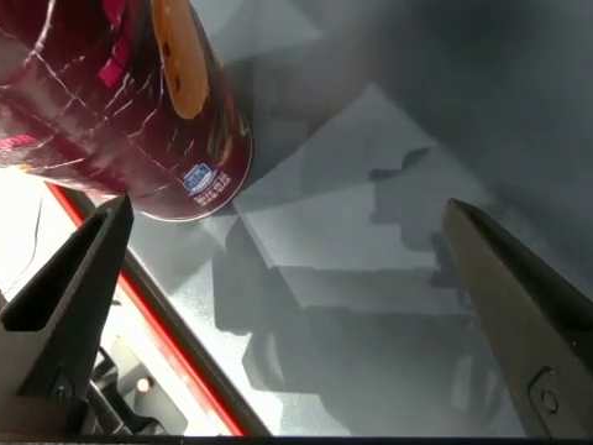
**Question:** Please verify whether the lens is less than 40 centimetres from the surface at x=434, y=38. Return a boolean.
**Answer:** true

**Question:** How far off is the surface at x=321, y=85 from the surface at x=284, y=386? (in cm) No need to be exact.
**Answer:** Close to 15 centimetres.

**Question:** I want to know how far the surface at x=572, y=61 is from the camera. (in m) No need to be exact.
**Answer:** 0.21 metres or so.

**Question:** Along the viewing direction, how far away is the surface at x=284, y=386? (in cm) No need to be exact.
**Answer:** The surface at x=284, y=386 sits about 18 centimetres away.

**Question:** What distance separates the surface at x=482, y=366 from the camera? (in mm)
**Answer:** Its depth is about 181 millimetres.

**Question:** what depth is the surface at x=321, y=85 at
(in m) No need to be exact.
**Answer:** Approximately 0.21 metres.

